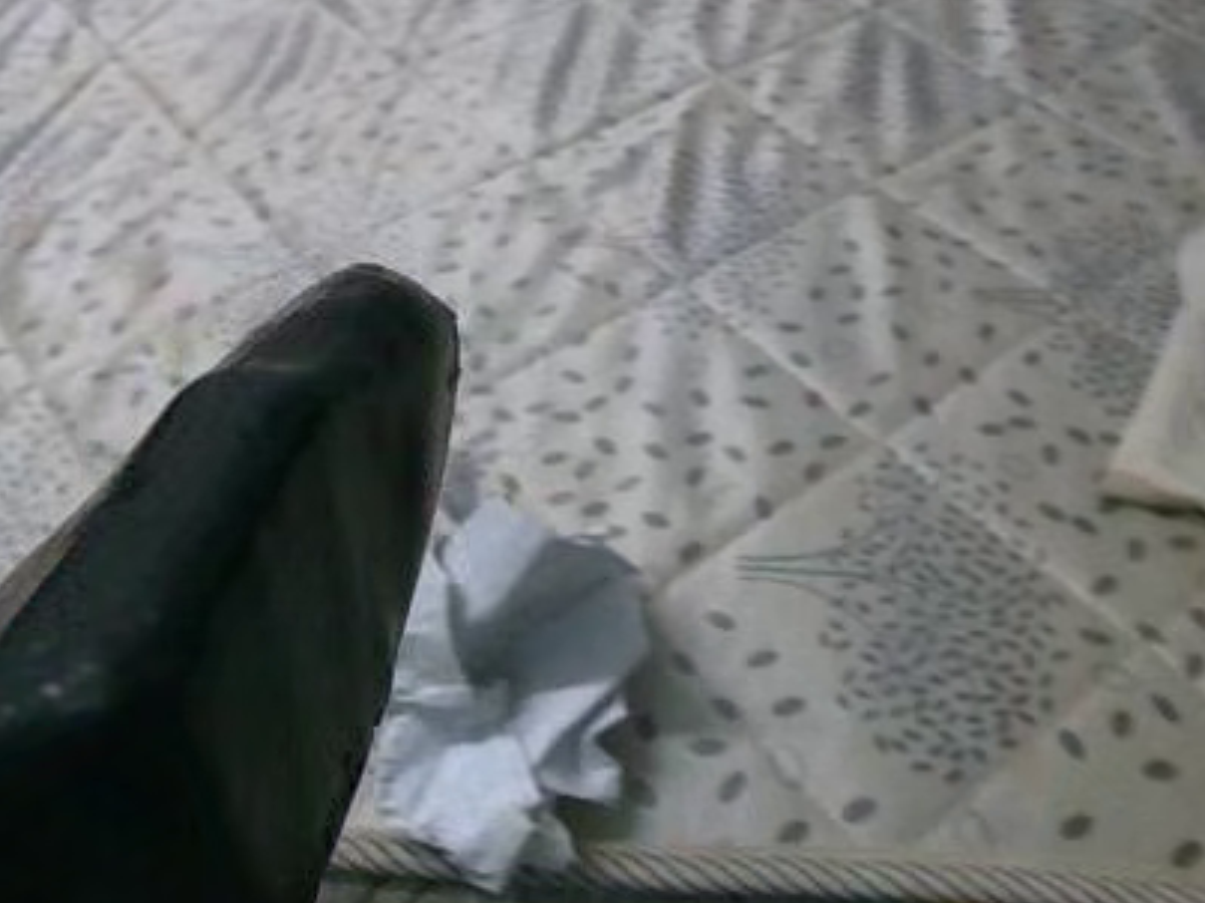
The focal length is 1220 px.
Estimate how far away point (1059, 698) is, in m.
0.321
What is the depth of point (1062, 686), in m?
0.324
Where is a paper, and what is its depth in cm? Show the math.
Pixel: (509, 686)
Endpoints: (470, 881), (557, 532)
Size in pixels = √((557 − 470)² + (881 − 532)²) = 360 px
Real size ≈ 8.0 cm
Distance from the camera = focal length × real size ÷ size in pixels = 1220 × 8.0 ÷ 360 = 27.1 cm
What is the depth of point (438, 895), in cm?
28.9
